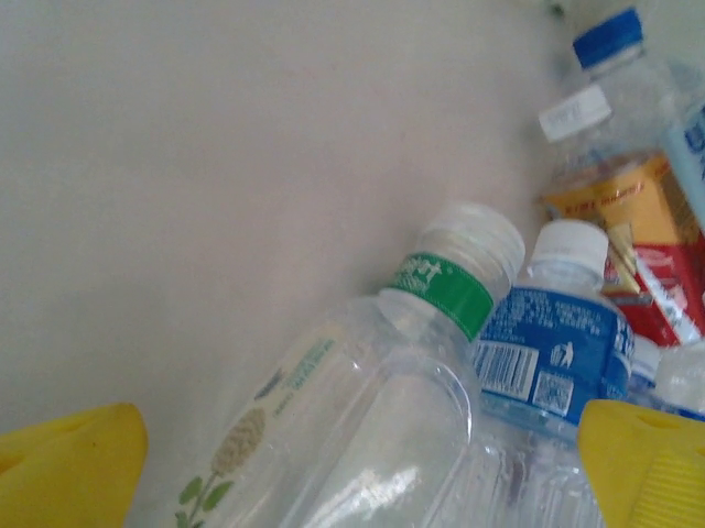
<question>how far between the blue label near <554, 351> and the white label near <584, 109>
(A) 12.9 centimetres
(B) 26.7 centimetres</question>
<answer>A</answer>
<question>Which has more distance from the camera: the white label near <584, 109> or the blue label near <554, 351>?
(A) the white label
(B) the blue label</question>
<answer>A</answer>
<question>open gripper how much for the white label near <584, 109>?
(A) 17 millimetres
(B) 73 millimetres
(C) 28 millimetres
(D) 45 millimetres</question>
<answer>A</answer>
